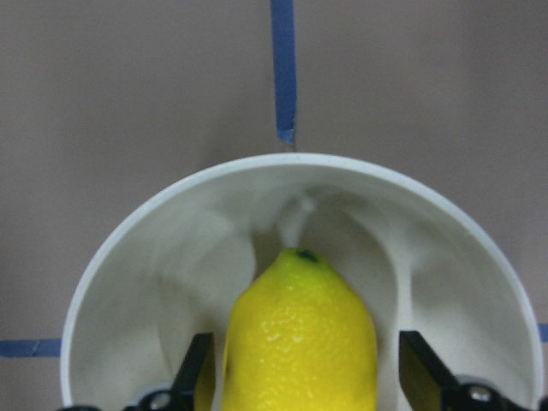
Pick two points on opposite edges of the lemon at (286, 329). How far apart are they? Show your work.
Real span ≈ 5.5 cm
Edge pixels: (228, 329), (373, 329)
Span in pixels = 373 - 228 = 145 px
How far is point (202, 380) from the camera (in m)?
0.127
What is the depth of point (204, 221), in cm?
16.3
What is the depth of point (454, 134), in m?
0.176
